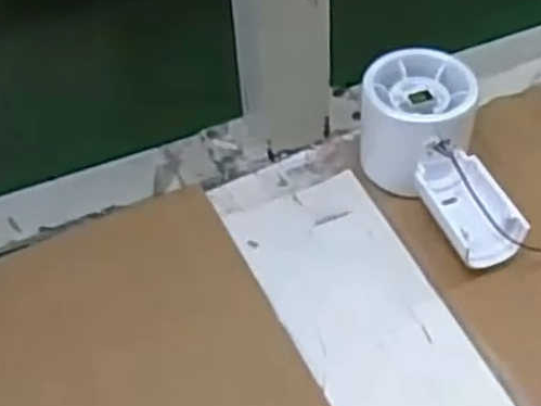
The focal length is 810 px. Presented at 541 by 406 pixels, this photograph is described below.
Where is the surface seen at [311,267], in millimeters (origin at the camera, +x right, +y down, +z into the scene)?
(21, 33, 416)

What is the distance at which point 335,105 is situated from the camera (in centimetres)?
49.9

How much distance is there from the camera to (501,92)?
0.496m

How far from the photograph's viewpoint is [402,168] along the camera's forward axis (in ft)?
1.389

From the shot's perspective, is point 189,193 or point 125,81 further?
point 125,81

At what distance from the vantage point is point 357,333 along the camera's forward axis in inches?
15.32

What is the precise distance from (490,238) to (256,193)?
0.431ft

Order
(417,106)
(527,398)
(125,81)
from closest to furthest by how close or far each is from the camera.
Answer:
(527,398) → (417,106) → (125,81)

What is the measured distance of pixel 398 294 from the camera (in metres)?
0.400

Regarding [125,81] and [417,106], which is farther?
[125,81]

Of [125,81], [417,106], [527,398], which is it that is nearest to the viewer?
[527,398]

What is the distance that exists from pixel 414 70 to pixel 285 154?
9.0 cm

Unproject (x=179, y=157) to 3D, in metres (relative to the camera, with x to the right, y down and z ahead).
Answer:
(-0.054, -0.027, 0.477)

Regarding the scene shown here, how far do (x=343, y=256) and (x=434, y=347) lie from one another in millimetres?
67

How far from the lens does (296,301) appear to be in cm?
40.1

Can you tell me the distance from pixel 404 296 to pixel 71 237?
18.0cm

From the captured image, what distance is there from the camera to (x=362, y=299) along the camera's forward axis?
1.317 feet

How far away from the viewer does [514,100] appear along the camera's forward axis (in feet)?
1.611

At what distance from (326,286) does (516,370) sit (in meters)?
0.096

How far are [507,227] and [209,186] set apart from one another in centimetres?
16.4

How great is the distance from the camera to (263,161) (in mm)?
475

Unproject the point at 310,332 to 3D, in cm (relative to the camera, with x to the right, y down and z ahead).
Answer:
(1.9, 6.2, 39.0)
